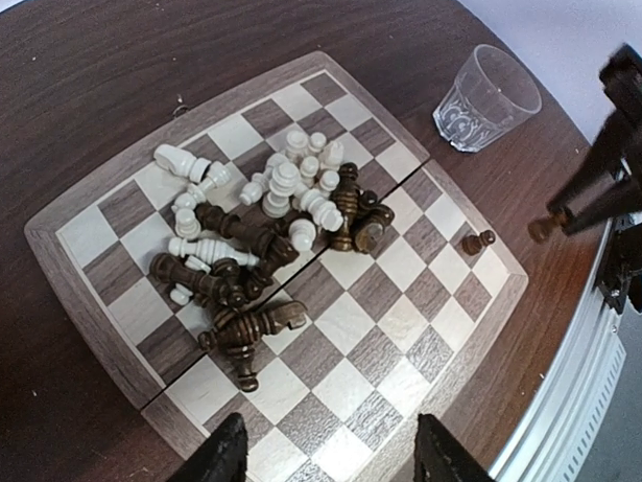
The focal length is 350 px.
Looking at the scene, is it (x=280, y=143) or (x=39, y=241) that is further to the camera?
(x=280, y=143)

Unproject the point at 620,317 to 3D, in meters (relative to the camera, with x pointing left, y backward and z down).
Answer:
(-0.403, -0.346, 0.100)

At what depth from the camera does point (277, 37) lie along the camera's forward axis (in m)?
0.32

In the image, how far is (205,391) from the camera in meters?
0.18

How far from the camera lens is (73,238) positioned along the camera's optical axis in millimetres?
185

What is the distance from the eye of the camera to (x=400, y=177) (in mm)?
270

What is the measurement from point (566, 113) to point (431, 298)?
1.577ft

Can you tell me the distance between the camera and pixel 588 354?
0.31 metres

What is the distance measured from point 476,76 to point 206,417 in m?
0.33

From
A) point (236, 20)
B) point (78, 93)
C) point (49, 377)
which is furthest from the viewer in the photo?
point (236, 20)

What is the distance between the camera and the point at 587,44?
1.322ft

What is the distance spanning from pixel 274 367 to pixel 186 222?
100 mm

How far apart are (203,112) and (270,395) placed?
20.1cm

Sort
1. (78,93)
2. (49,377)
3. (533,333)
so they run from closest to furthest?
(49,377) < (78,93) < (533,333)

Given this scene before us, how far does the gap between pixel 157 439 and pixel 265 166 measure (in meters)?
0.19

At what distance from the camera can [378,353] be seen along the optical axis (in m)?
0.22

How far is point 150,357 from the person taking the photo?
0.585 feet

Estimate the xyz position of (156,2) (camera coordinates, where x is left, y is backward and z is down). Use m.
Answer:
(0.183, -0.299, -0.263)

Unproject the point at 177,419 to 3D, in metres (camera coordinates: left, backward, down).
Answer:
(0.082, -0.171, 0.100)

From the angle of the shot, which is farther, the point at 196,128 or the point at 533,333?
the point at 533,333

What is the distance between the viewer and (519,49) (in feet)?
1.56

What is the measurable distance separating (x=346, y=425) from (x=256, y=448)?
0.187ft

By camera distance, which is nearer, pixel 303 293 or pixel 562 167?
pixel 303 293
